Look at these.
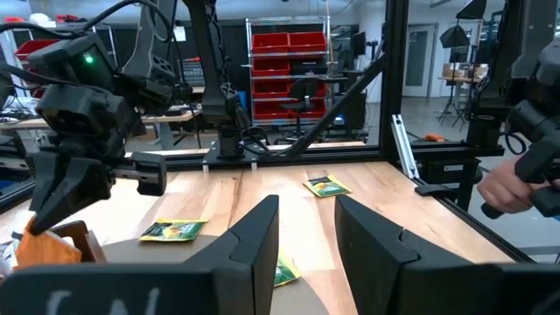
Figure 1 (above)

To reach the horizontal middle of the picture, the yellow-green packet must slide right.
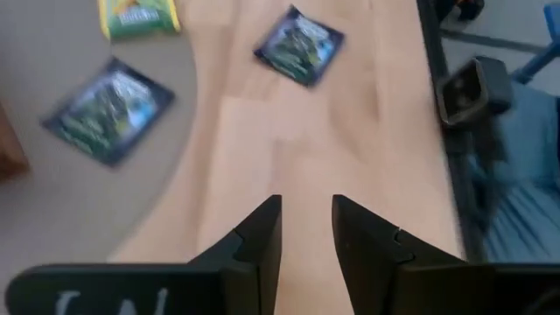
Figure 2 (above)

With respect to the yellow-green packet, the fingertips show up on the right side of the frame.
